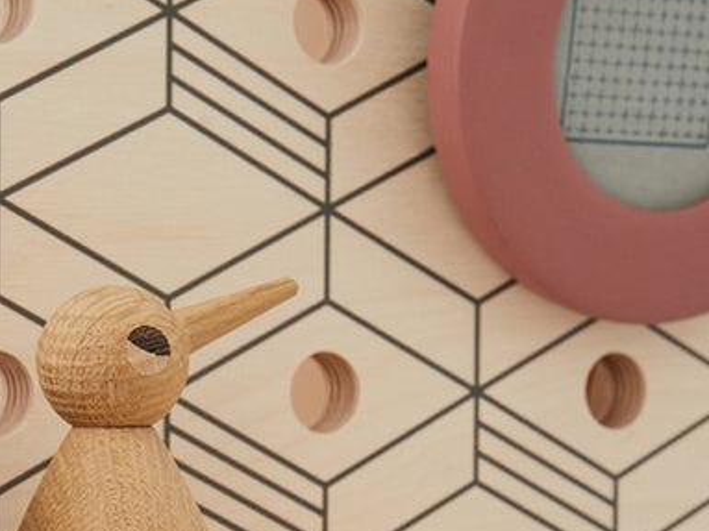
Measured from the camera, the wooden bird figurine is 64.1 cm away.
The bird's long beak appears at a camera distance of 67.2 cm.
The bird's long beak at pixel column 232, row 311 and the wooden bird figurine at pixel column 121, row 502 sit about 6.4 cm from each other.
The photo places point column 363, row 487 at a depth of 74.2 cm.
